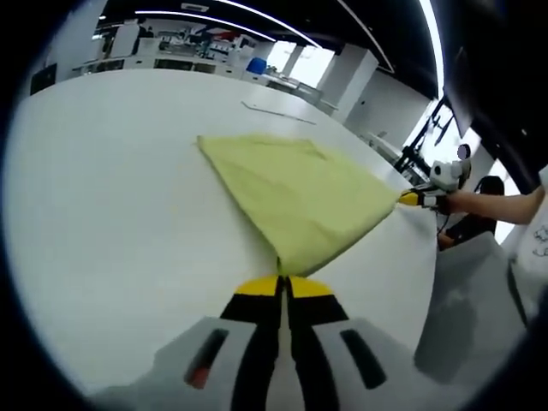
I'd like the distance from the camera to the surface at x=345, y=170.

Around 35.3 cm

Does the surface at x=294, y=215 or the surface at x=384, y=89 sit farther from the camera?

The surface at x=384, y=89

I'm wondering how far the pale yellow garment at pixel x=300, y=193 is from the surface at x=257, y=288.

Around 13.9 cm

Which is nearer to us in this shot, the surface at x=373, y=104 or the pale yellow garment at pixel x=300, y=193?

The pale yellow garment at pixel x=300, y=193

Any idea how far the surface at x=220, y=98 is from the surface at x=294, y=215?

Around 42.0 cm

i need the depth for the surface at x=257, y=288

Around 9.7 cm

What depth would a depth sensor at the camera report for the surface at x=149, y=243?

Around 10.1 cm

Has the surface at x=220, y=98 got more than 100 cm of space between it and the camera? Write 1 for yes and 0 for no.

0

